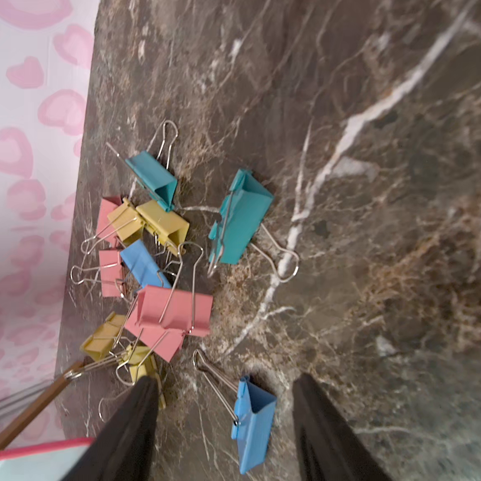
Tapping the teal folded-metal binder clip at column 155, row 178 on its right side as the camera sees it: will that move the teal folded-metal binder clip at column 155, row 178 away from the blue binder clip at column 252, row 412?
Yes
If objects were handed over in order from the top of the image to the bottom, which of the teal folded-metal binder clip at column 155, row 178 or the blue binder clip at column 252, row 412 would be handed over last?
The blue binder clip
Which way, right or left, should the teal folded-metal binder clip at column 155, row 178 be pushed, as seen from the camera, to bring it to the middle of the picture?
Right
